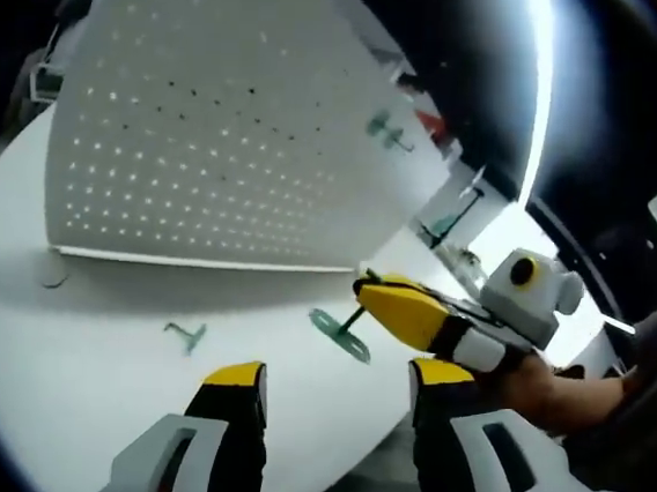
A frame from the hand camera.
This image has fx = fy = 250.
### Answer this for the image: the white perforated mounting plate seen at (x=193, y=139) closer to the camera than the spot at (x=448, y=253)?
Yep

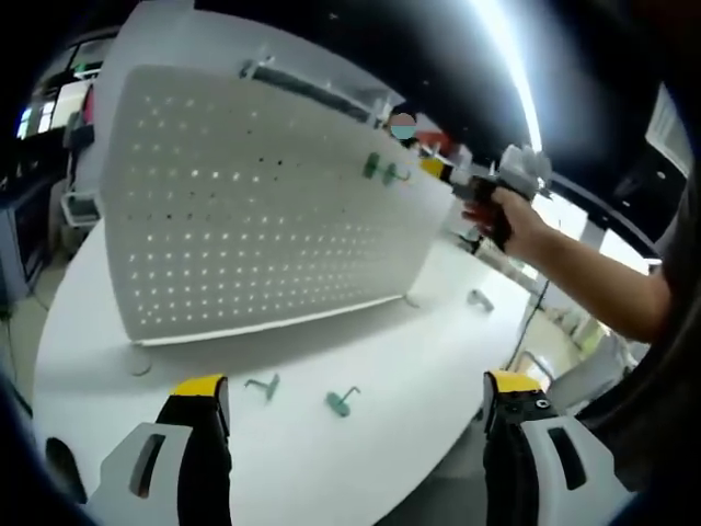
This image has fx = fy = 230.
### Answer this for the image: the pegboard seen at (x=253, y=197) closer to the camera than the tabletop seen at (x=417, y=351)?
Yep

